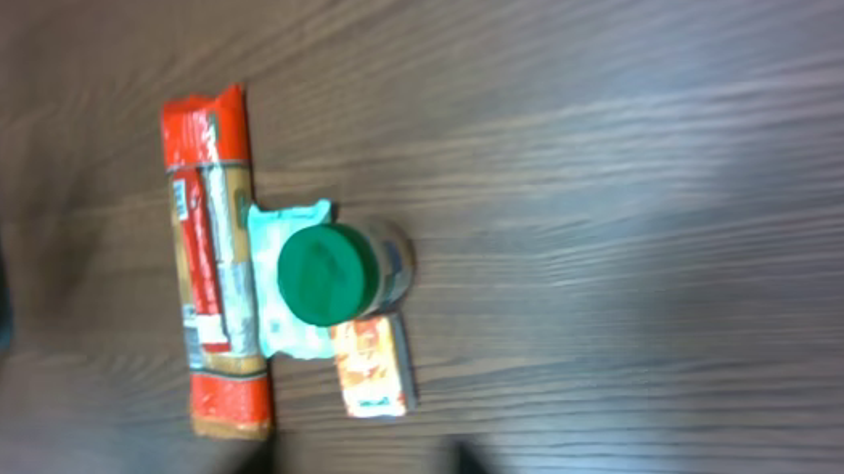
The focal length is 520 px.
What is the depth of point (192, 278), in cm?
44.1
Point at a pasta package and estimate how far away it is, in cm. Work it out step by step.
Pixel: (203, 121)
Opposite edges: (201, 96), (232, 437)
Span in the image = sqrt((232 - 201)^2 + (437 - 96)^2) = 342 px
Physical span ≈ 29.4 cm
Distance = focal length * physical span / span in the image = 520 * 29.4 / 342 = 44.7 cm
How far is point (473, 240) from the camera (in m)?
0.368
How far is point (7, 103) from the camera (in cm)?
60.6
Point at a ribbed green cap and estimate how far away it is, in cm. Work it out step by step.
Pixel: (328, 273)
Opposite edges: (278, 275), (378, 275)
Span in the image = 378 - 278 = 100 px
Physical span ≈ 6.7 cm
Distance = focal length * physical span / span in the image = 520 * 6.7 / 100 = 34.8 cm
